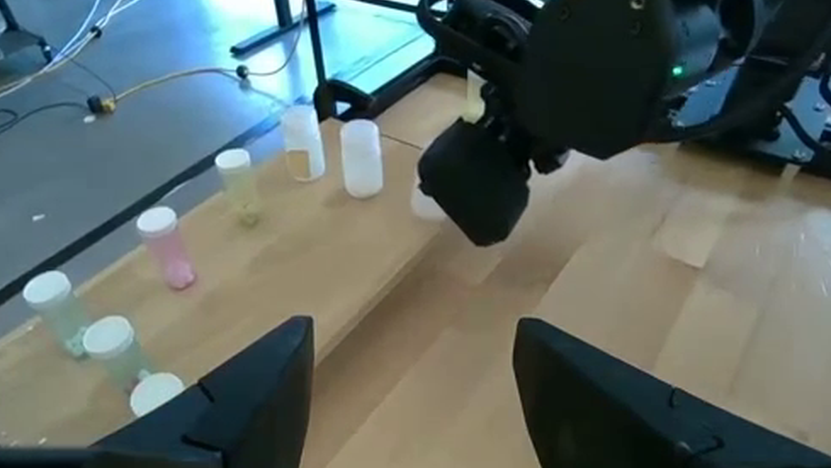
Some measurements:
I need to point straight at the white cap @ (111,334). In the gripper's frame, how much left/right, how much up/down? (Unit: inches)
left by 6.0 inches, down by 3.6 inches
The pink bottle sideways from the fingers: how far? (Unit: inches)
left by 6.1 inches
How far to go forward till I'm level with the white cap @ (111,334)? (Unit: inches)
7.0 inches
